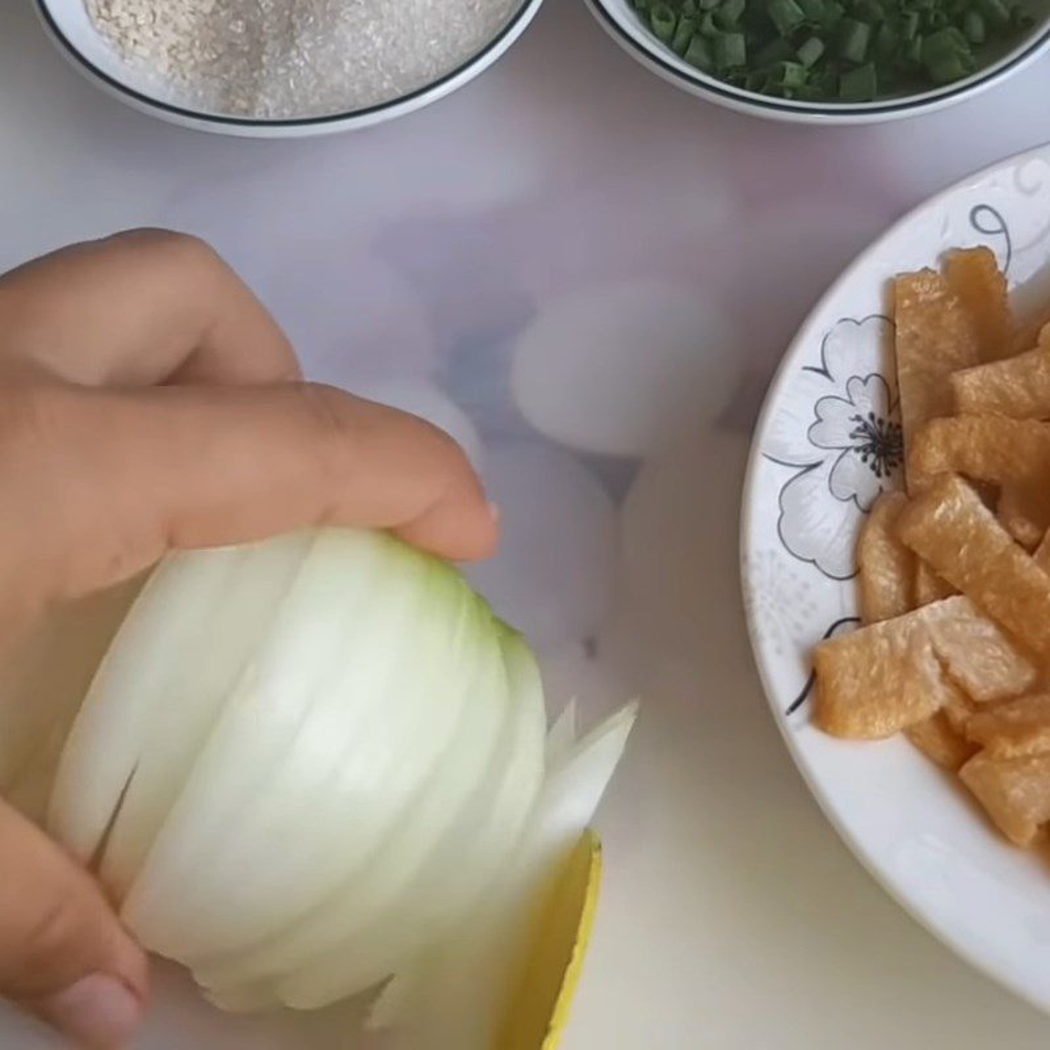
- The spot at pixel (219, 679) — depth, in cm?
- Approximately 33.2 centimeters
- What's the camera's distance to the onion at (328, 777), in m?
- Approximately 0.335 meters
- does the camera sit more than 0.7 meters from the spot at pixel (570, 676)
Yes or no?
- No
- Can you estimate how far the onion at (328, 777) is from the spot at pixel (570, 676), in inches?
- Approximately 3.3 inches
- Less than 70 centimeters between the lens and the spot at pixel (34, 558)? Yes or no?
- Yes
